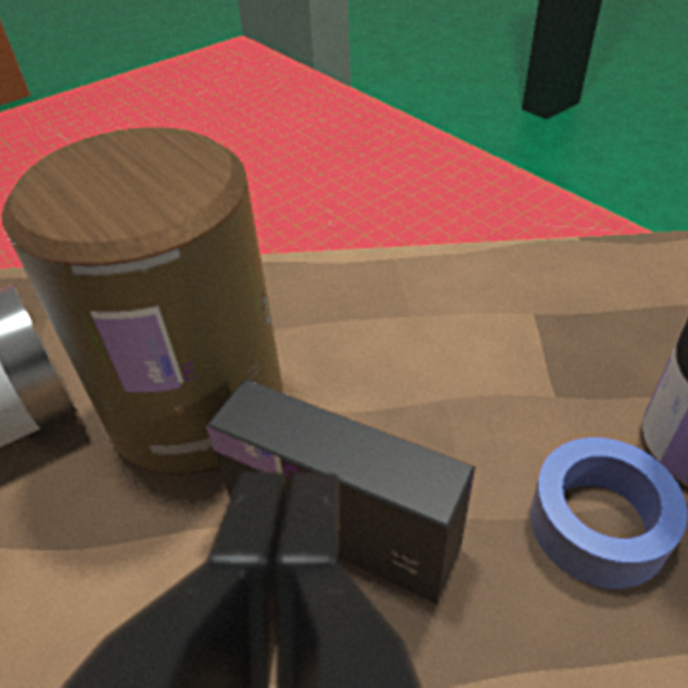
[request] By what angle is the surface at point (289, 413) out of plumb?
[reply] about 90°
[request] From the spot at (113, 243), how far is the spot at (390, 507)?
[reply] about 106 mm
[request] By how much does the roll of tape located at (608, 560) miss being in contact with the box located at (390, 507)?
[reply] about 27 mm
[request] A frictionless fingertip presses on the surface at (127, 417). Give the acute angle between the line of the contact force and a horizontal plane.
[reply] about 0°
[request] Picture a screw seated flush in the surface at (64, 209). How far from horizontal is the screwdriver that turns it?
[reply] about 90°
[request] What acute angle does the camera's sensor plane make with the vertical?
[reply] about 45°
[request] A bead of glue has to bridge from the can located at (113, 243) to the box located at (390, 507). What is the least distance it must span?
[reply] about 7 mm
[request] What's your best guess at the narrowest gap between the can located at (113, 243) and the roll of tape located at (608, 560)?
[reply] about 104 mm
